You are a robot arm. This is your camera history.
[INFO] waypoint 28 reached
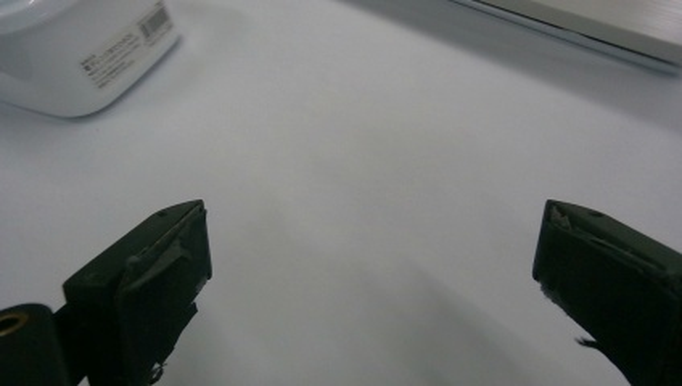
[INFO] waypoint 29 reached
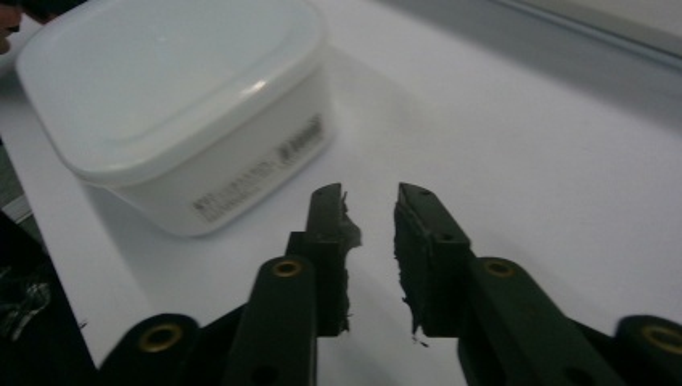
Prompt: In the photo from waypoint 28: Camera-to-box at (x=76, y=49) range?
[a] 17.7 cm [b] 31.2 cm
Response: a

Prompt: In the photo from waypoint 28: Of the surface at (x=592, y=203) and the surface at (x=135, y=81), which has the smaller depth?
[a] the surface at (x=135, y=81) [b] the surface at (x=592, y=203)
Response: b

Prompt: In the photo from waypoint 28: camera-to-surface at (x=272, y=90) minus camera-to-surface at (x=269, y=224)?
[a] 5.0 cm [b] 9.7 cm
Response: a

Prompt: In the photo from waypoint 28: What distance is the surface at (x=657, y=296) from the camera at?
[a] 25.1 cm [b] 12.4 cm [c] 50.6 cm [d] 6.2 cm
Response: d

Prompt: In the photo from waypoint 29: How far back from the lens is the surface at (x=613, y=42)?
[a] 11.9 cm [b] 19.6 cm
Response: b

